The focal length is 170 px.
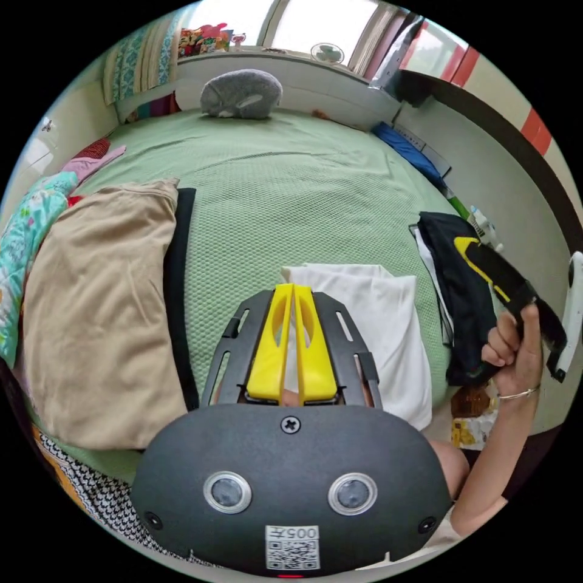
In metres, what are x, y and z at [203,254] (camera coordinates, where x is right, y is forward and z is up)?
(-0.148, 0.250, 0.067)

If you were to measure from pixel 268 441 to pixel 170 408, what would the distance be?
0.161 metres

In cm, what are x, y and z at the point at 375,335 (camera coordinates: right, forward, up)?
(13.2, 25.6, -6.5)

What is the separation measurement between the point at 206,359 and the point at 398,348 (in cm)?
30.7

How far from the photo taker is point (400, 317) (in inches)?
10.91

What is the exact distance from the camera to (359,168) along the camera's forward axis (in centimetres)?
51.6

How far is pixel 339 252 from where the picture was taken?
0.321 meters

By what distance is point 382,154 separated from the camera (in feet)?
2.347

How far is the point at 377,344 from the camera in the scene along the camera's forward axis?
25.2 centimetres

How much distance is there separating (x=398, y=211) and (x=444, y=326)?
361 mm

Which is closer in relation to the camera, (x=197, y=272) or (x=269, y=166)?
(x=197, y=272)

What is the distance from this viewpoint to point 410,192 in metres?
0.545

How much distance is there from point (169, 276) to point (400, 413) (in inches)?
16.50

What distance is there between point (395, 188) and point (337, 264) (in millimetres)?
508

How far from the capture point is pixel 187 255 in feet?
0.791

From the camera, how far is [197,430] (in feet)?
0.134

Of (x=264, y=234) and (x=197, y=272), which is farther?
(x=264, y=234)

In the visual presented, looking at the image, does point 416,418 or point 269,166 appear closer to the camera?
point 416,418

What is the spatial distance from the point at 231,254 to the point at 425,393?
1.466ft

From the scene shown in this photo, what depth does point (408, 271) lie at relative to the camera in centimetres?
34.2

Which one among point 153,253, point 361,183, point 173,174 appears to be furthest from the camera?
point 361,183

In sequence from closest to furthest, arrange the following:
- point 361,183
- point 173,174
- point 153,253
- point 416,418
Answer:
1. point 153,253
2. point 416,418
3. point 173,174
4. point 361,183

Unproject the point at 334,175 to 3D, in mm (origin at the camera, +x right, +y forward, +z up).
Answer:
(121, 428, 354)
